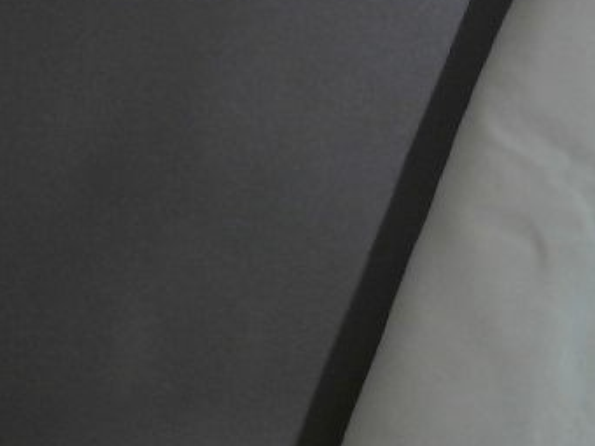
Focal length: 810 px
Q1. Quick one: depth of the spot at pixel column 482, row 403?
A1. 18.2 centimetres

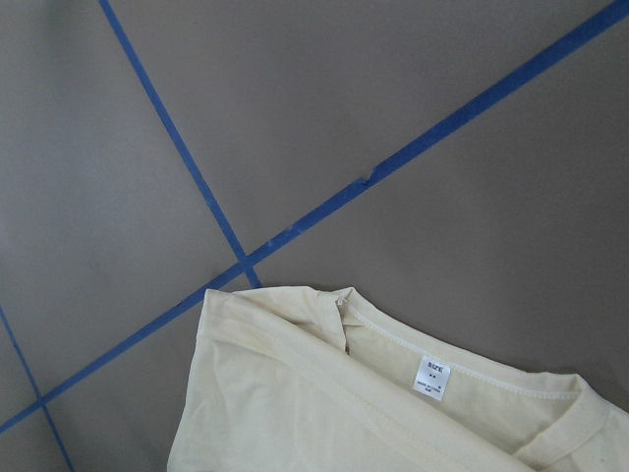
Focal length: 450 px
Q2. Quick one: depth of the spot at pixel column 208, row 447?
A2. 41.4 centimetres

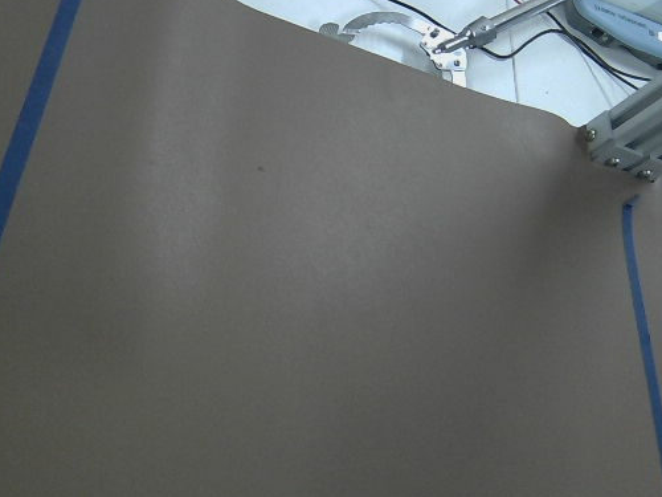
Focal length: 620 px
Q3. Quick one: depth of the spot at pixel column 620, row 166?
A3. 46.7 centimetres

